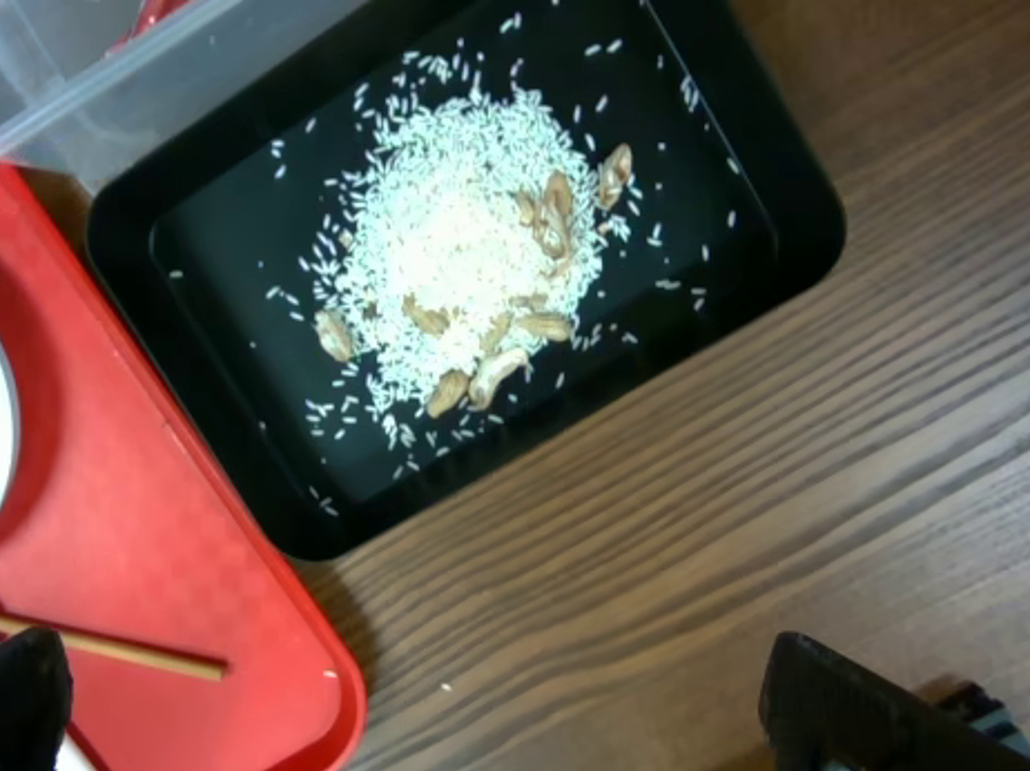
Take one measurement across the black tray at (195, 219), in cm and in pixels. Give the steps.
Actual size ≈ 27.6 cm
Opposite edges: (170, 387), (751, 51)
Size in the image = sqrt((751 - 170)^2 + (387 - 51)^2) = 671 px
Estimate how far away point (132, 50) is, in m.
0.232
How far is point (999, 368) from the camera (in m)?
0.318
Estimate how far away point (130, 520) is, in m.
0.361
